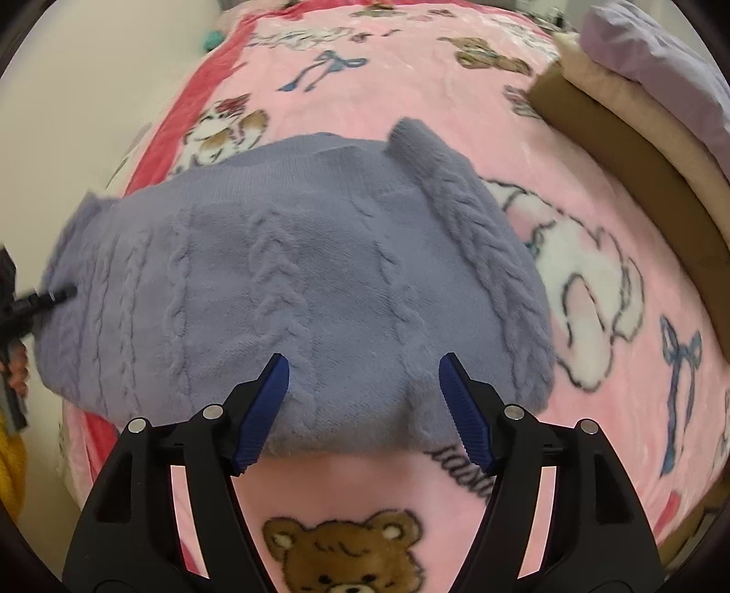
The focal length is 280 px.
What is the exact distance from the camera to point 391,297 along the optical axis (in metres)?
0.17

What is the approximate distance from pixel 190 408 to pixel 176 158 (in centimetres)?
38.0

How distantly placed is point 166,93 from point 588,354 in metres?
0.92

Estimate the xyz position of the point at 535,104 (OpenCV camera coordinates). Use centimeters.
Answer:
(26.9, -29.1, 30.4)

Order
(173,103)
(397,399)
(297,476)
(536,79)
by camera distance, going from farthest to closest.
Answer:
(173,103) > (536,79) > (297,476) > (397,399)

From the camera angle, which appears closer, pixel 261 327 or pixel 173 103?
pixel 261 327

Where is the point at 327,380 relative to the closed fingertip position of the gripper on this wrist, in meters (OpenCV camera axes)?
(-0.021, 0.013, 0.021)

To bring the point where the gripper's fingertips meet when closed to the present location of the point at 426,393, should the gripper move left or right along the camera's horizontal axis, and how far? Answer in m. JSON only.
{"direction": "right", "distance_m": 0.035}

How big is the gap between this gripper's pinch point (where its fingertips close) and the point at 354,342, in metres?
0.04

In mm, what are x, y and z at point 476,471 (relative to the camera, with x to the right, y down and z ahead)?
(86, 137, 169)

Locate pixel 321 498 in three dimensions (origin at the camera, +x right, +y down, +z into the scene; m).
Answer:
(-0.032, 0.159, 0.172)

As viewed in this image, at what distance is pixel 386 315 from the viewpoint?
0.17 m

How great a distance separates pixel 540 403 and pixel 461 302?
91 millimetres

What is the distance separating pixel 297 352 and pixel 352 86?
0.39m

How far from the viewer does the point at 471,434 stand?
76 mm

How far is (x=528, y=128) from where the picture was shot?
11.40 inches

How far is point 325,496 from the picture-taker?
0.566ft

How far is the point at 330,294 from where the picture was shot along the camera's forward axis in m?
0.17

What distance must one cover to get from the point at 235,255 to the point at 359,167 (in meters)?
0.12

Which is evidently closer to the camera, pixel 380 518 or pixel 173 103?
pixel 380 518

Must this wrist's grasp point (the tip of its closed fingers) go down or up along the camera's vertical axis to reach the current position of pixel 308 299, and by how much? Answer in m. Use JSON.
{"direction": "up", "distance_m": 0.031}

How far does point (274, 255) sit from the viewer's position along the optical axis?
0.563 feet

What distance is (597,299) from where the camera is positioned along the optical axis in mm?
198

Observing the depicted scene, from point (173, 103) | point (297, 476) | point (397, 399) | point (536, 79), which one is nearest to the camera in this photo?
point (397, 399)

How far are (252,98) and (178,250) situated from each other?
0.35m

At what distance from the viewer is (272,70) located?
1.306 feet
